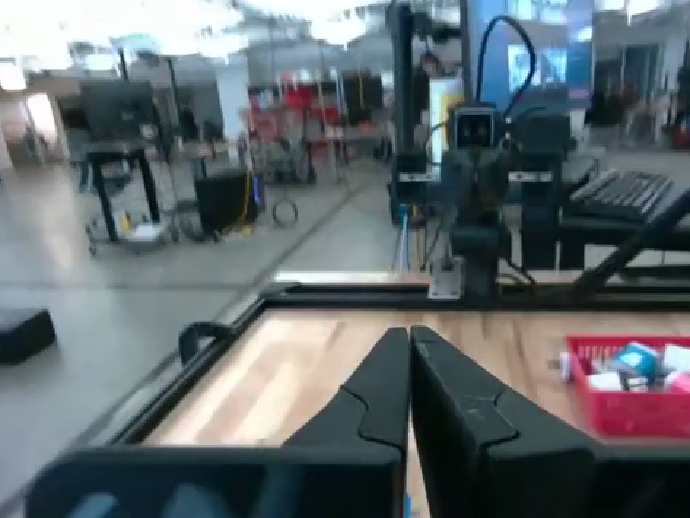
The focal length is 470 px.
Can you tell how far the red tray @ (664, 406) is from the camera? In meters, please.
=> 0.42 m
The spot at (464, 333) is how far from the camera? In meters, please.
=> 0.67 m
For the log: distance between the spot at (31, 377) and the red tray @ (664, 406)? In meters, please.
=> 2.68 m
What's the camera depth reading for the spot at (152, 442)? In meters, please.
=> 0.51 m
